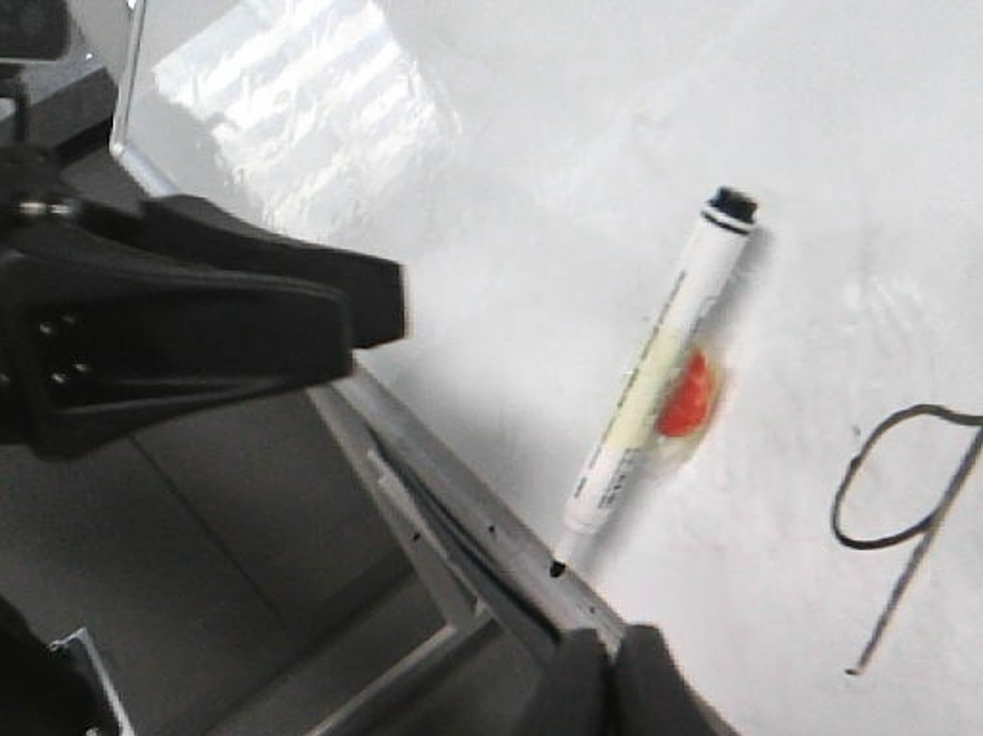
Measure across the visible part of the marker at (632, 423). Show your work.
Physical size ≈ 13.5 cm
Opposite edges: (563, 572), (739, 193)
Apparent size = √((739 − 563)² + (572 − 193)²) = 418 px
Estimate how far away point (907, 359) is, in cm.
24.7
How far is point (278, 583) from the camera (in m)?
1.327
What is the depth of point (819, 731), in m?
0.264
